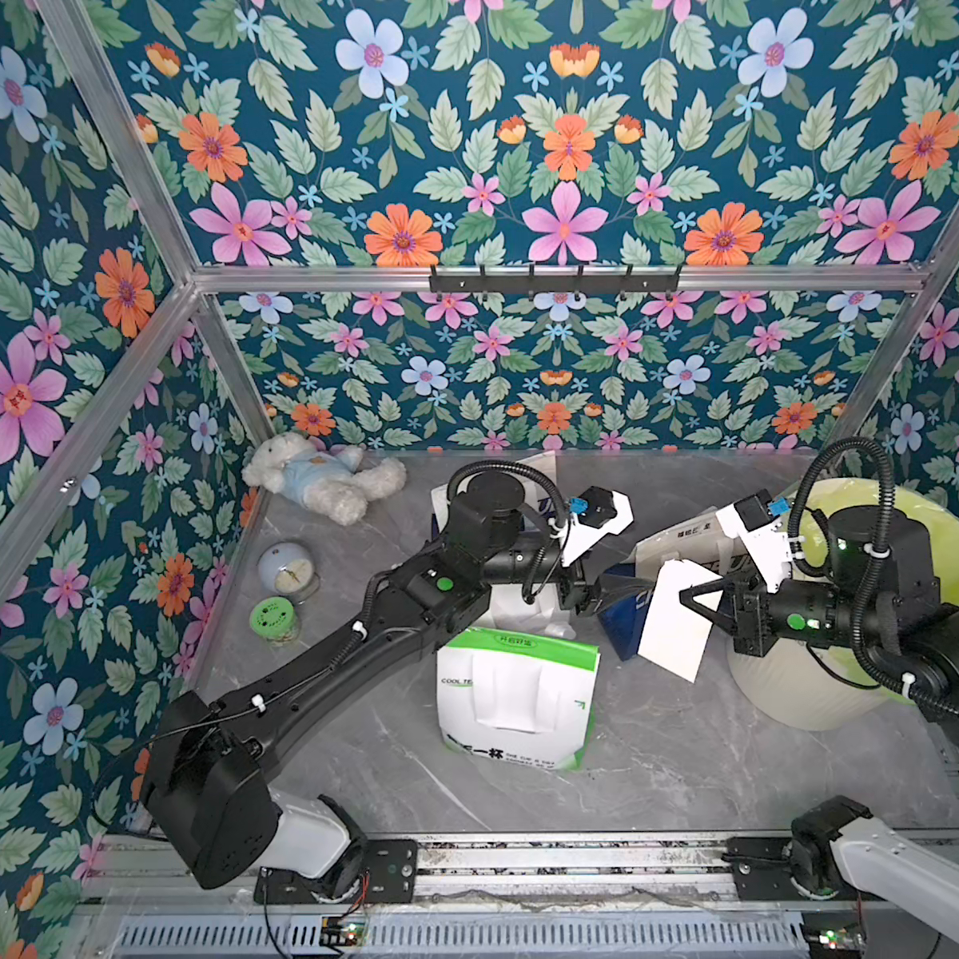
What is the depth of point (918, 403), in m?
1.010
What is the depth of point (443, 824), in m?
0.795
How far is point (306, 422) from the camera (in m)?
1.201
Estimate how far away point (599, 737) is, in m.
0.867
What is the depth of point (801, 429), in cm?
122.3
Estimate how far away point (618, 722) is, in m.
0.882
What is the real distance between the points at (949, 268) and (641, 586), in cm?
77.6
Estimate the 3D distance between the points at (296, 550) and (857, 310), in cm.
104.3
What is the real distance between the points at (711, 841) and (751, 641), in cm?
40.7
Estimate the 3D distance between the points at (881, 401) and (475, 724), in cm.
95.0
